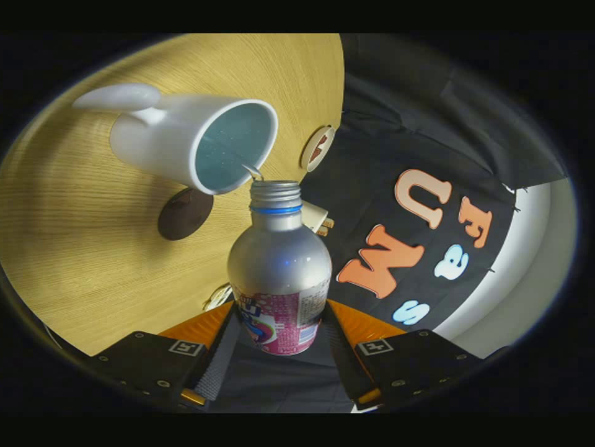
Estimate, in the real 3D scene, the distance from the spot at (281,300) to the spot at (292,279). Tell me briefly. The distance is about 1.6 centimetres.
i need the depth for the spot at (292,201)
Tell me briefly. It's roughly 10.5 centimetres from the lens.
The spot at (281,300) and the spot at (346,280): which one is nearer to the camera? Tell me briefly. Pretty sure it's the spot at (281,300).
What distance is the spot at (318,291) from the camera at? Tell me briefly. 11.2 centimetres.
